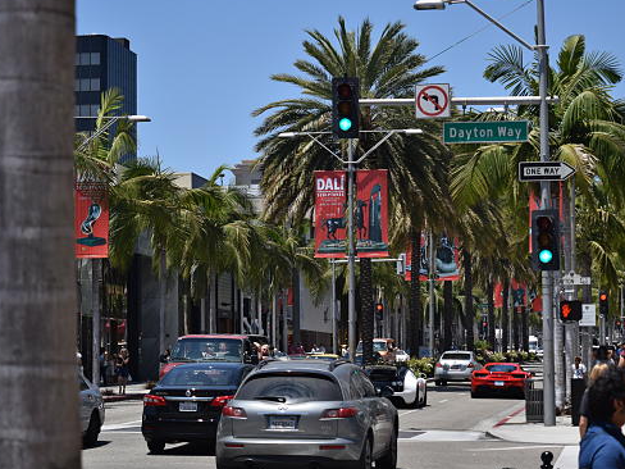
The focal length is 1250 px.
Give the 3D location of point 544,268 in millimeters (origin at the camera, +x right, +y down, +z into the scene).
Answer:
(4552, 664, 24422)

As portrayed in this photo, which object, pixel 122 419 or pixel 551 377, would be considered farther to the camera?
pixel 122 419

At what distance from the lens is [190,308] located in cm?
7263

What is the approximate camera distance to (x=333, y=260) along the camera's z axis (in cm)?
7217

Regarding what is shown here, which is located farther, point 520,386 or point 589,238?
point 589,238

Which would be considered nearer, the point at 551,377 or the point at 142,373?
the point at 551,377

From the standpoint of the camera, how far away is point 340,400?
1561 cm

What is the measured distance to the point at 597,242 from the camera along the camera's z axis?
5702 centimetres

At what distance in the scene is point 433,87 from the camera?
24540 millimetres

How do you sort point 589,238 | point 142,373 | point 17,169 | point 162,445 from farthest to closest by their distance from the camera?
point 142,373
point 589,238
point 162,445
point 17,169

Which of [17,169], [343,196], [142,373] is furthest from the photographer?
[142,373]

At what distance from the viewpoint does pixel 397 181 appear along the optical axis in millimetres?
44698

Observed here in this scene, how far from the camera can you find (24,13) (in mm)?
3439

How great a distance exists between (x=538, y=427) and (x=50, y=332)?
2373 centimetres

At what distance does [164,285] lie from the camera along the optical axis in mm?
51039

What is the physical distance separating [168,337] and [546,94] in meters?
42.9

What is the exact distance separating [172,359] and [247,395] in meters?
17.3

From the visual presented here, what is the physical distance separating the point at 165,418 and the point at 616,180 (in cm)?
1548

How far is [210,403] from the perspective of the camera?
20472 mm

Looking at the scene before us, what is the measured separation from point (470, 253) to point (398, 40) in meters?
21.7

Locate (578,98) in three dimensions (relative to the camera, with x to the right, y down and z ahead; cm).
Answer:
(664, -341, 3119)

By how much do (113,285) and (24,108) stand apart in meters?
58.1

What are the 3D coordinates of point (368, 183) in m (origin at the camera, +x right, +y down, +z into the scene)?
(1.77, -1.61, 39.77)
